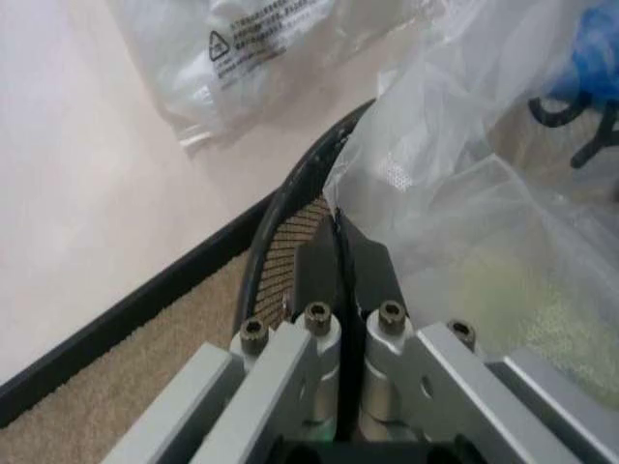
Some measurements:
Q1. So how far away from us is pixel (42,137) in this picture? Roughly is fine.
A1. about 289 mm

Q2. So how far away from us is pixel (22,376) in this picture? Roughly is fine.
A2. about 402 mm

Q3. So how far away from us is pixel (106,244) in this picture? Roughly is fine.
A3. about 373 mm

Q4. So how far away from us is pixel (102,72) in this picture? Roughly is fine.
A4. about 286 mm

